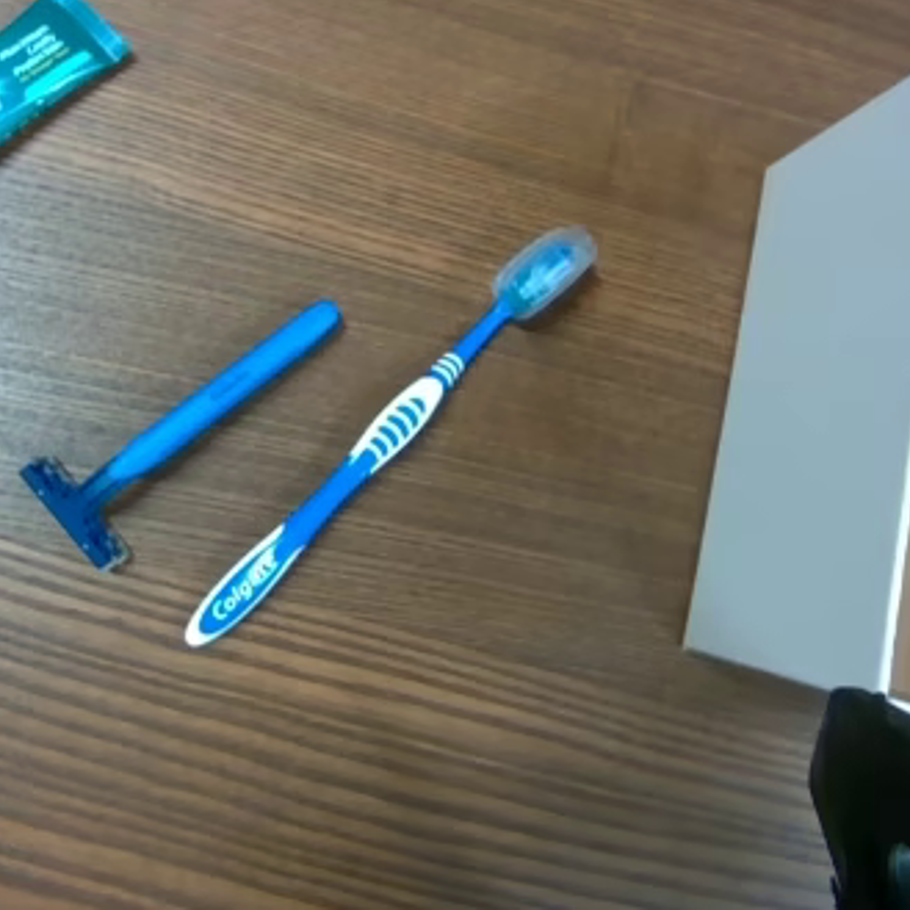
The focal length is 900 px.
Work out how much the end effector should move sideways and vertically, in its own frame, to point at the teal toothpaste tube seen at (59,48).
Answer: Left 0.109 m; up 0.051 m
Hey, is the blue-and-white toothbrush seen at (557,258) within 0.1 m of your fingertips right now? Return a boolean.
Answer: False
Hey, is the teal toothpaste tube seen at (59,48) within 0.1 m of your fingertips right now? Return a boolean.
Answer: False
